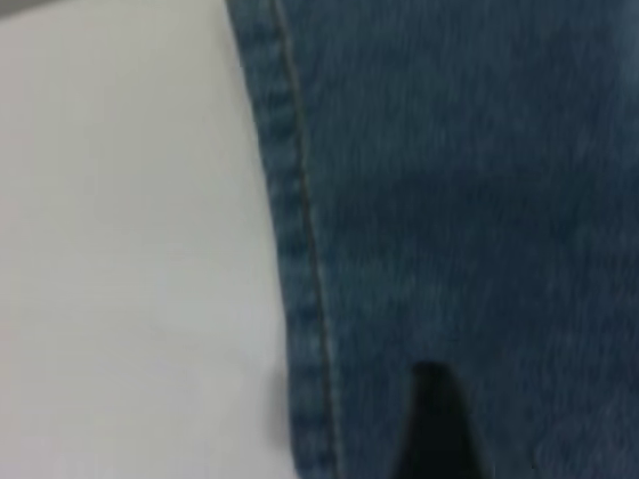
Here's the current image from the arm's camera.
### In terms of distance to the camera, which is greater: the stitched hem @ (300,274) or the spot at pixel (584,396)?
Options: the spot at pixel (584,396) | the stitched hem @ (300,274)
the stitched hem @ (300,274)

### Work out how far the stitched hem @ (300,274) is from the spot at pixel (266,17).
Options: 15.0 cm | 2.9 cm | 5.0 cm | 8.7 cm
8.7 cm

### Has the spot at pixel (7,11) got more than 20 cm of space between it and the camera?
Options: No | Yes
Yes

### the depth at the spot at pixel (423,159)?
Options: 5.8 cm | 3.0 cm | 11.3 cm | 22.0 cm
22.0 cm

### Find the depth of the spot at pixel (435,63).
Options: 52.7 cm | 22.2 cm | 34.2 cm
22.2 cm

### Compute the depth of the spot at pixel (266,17) in camera coordinates.
Options: 23.7 cm | 13.2 cm
23.7 cm

### Determine the distance from the spot at pixel (584,396) to the spot at pixel (7,11).
Options: 40.1 cm | 15.5 cm | 64.5 cm | 24.9 cm
24.9 cm

### In three-dimensional space, how far apart are the spot at pixel (435,63) and the spot at pixel (574,51)?
Options: 1.1 cm | 8.1 cm | 4.1 cm | 2.1 cm
4.1 cm

